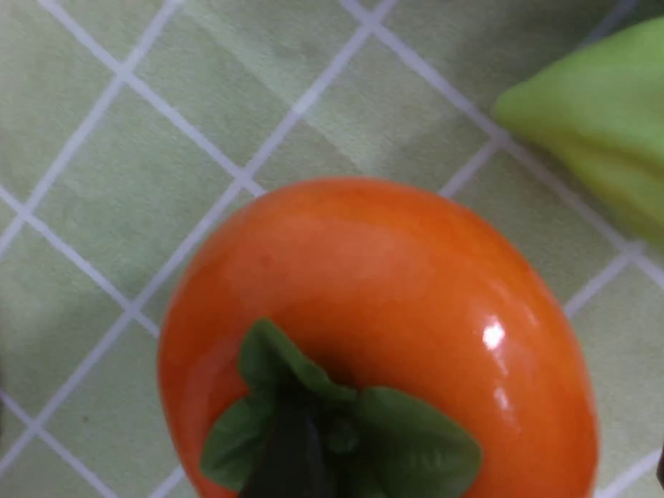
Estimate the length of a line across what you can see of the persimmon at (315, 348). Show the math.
Real span ≈ 7.2 cm
Edges: (160, 348), (579, 348)
Span in the image = 579 − 160 = 419 px
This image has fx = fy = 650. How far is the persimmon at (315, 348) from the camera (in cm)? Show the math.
Distance = focal length × real span / span in the image = 650 × 7.2 / 419 = 11.2 cm
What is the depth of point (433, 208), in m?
0.108
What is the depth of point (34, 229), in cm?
17.8
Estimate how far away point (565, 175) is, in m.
0.149
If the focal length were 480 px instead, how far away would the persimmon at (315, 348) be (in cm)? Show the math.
Distance = focal length × real span / span in the image = 480 × 7.2 / 419 = 8.2 cm
